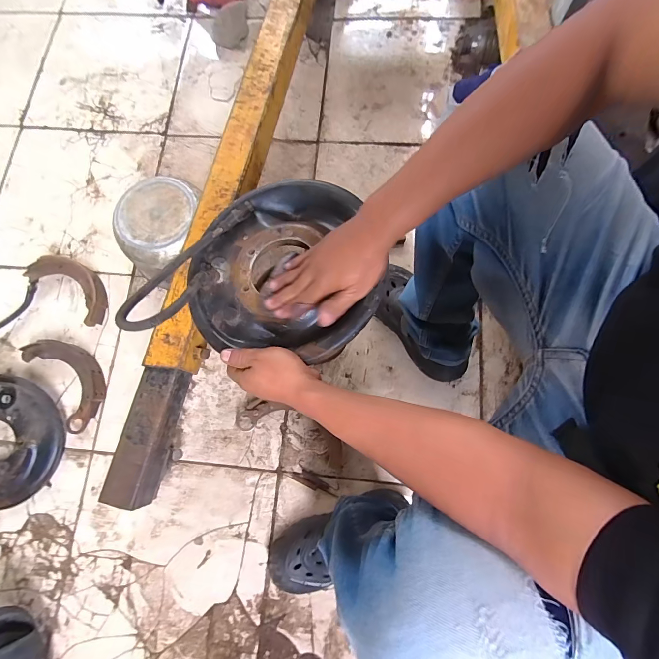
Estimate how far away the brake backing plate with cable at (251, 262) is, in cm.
42.5
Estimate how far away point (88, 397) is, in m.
0.73
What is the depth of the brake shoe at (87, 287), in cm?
77.9
